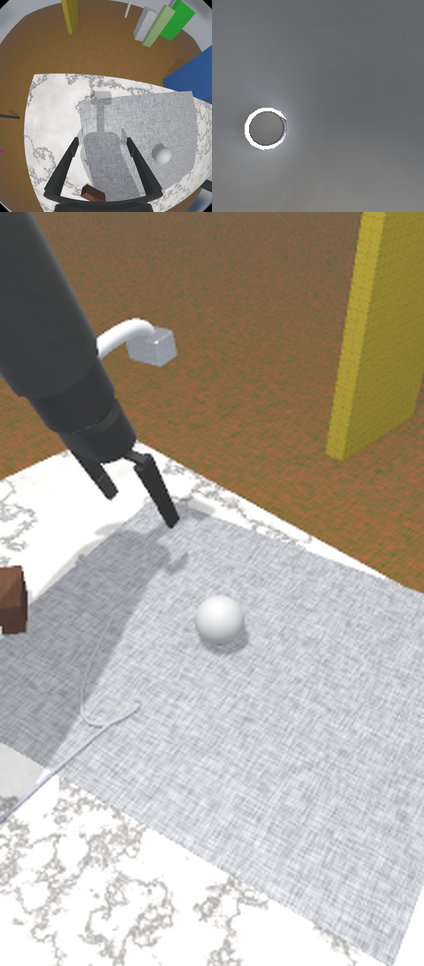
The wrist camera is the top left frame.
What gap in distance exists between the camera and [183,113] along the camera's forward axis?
204mm

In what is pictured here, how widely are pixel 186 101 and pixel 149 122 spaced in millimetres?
176

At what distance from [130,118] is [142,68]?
1.226 m

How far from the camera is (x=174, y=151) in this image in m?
0.182

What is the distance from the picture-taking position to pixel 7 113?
0.828 meters

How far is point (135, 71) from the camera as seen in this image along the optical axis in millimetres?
1134

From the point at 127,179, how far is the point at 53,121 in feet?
0.716

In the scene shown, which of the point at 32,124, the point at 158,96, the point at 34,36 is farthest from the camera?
the point at 34,36

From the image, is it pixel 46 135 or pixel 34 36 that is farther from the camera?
pixel 34 36

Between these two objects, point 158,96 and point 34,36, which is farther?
point 34,36

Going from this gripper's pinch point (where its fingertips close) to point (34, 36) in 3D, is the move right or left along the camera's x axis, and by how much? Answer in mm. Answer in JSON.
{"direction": "left", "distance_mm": 1609}

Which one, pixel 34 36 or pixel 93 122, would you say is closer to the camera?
pixel 93 122

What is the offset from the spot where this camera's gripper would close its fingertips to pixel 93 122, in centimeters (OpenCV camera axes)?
(-2.1, -2.2, 4.4)

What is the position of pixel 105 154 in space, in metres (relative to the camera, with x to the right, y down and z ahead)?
(-0.001, 0.100, 0.166)

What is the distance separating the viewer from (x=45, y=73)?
1003 mm

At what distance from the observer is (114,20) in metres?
1.347

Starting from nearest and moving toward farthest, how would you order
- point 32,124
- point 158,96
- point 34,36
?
point 32,124
point 158,96
point 34,36

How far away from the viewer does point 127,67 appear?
44.52 inches

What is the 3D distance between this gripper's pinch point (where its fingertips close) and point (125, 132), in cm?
6.6

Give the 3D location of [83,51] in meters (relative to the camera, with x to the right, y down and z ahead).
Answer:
(-0.331, -0.809, 1.112)

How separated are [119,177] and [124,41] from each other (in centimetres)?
168.5

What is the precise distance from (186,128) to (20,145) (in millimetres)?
1712

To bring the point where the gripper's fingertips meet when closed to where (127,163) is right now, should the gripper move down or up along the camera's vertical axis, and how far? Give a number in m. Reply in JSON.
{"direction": "down", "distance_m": 0.073}

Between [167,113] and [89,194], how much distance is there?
0.877 feet

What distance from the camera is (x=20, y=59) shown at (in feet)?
3.255

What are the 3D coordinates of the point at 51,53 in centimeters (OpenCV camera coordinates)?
(-88.0, -84.4, 106.1)

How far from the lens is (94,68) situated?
1.079 metres
